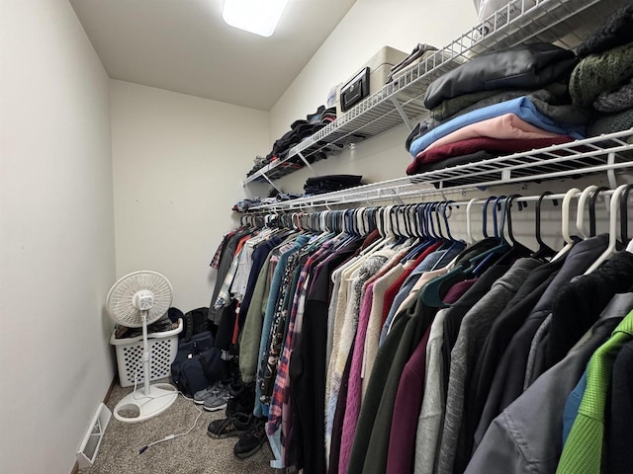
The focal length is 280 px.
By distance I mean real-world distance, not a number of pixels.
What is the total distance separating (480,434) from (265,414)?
0.99 meters

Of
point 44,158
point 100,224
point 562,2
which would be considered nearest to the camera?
point 562,2

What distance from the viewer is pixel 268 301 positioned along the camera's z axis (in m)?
1.23

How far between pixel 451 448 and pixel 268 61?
2.42 meters

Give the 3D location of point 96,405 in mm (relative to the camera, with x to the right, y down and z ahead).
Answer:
(-1322, 1013, 1699)

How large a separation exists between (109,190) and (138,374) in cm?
145

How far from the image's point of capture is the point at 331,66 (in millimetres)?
1835

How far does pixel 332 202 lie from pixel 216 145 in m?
1.85

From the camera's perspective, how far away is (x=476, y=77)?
2.09 ft

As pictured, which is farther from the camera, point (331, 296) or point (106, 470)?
point (106, 470)

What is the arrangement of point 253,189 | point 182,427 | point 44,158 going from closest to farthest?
point 44,158
point 182,427
point 253,189

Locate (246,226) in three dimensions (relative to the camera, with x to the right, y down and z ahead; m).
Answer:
(-0.65, -0.10, 2.64)

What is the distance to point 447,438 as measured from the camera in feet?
1.54

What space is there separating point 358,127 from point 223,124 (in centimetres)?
196

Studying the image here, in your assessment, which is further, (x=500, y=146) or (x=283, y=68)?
(x=283, y=68)

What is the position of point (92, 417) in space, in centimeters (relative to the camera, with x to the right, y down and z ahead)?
(-128, 103, 161)

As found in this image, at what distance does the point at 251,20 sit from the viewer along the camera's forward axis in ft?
4.94

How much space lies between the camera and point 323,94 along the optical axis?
194 centimetres

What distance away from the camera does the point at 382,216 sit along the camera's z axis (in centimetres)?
104

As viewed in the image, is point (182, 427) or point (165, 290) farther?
point (165, 290)

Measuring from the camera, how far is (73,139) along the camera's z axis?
5.04 ft

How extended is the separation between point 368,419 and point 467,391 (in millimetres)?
217

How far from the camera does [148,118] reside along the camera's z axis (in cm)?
251
